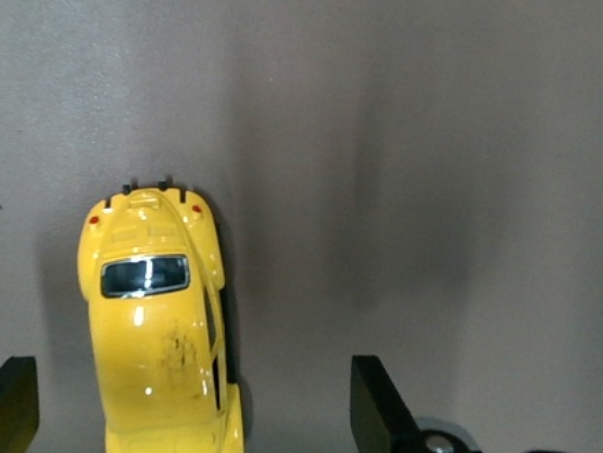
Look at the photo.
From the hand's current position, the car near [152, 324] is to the left.
